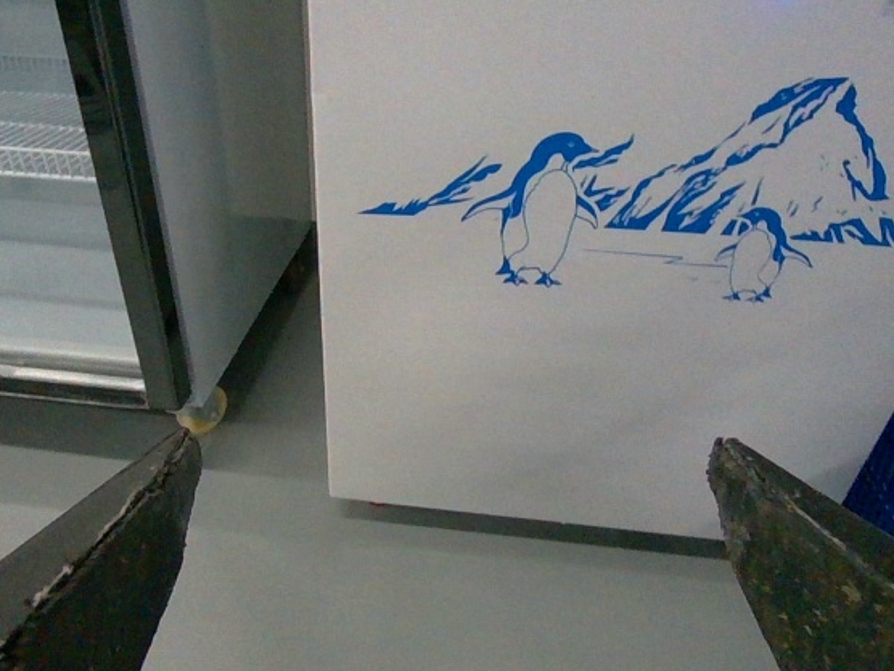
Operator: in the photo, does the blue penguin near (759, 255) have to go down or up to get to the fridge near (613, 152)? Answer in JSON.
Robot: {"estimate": "up"}
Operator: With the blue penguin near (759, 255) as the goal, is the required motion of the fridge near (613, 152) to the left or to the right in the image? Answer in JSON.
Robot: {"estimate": "right"}
